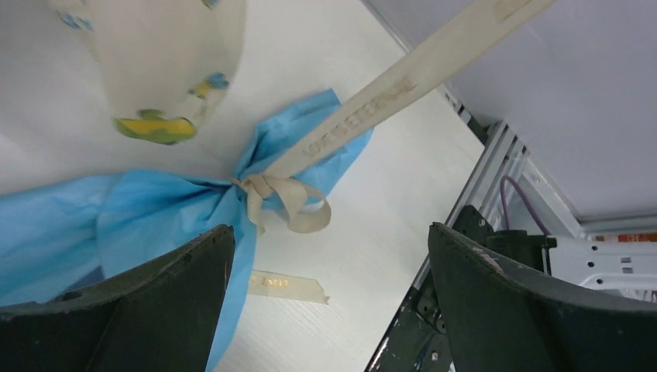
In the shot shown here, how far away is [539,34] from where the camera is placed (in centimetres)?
49.8

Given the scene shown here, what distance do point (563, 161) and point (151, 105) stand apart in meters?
0.70

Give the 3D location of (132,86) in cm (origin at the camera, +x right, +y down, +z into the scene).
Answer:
(-9.5, -4.8, 15.8)

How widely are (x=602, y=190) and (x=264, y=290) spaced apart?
650mm

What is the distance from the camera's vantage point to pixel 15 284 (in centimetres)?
24.0

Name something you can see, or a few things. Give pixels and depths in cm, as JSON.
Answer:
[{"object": "knot", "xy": [254, 186], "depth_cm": 33.0}]

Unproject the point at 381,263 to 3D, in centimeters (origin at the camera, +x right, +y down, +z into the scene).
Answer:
(6.4, 10.3, 45.2)

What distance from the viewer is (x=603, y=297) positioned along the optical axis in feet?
0.22

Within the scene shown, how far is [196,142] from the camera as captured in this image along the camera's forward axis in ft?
1.22

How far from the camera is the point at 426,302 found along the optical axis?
462 mm

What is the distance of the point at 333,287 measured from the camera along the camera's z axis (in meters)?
0.41

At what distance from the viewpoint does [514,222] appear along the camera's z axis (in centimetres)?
60.0

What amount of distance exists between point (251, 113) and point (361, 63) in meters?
0.20

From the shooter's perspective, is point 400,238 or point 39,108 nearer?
point 39,108

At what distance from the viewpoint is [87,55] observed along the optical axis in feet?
1.10

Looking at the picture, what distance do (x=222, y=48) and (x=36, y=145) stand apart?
0.853ft

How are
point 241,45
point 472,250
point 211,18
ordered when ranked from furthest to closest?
point 241,45 > point 211,18 > point 472,250

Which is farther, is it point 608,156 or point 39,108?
point 608,156
